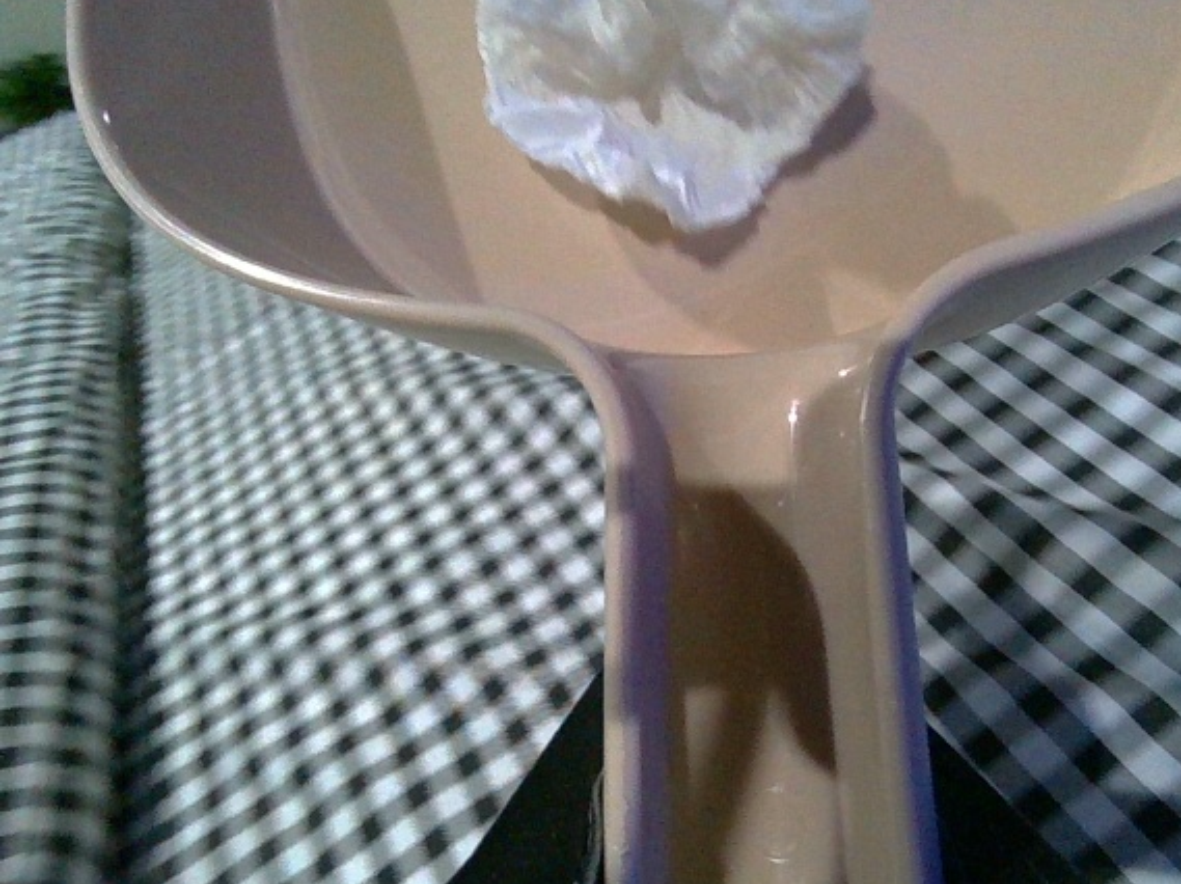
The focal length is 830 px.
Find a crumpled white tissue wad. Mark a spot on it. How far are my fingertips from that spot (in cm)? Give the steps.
Where the fingertips would meet: at (735, 680), depth ≈ 10.2 cm
Crumpled white tissue wad: at (669, 90), depth ≈ 15.6 cm
Forward = object depth − fingertip depth = 15.6 − 10.2 = 5.4 cm
Right of the fingertips ≈ -0.8 cm
Down from the fingertips ≈ -10.0 cm
Total distance = √(forward² + right² + down²) = √(5.4² + (-0.8)² + (-10.0)²) = 11.4 cm
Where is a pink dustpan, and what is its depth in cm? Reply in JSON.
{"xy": [997, 164], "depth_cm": 14.7}
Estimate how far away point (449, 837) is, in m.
0.286
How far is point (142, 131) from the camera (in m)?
0.145
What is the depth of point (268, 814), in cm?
32.1
